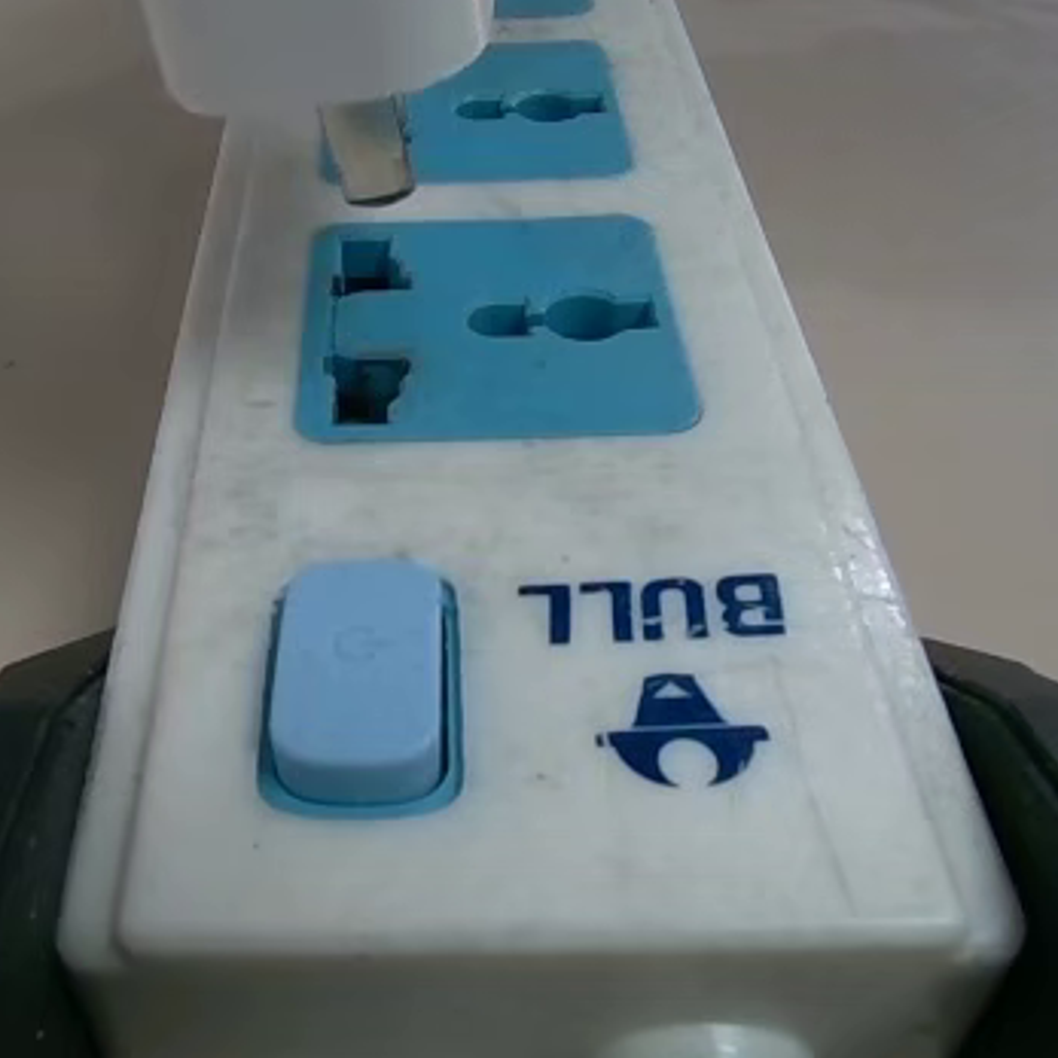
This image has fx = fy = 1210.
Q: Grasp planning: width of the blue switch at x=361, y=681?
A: 0.012 m
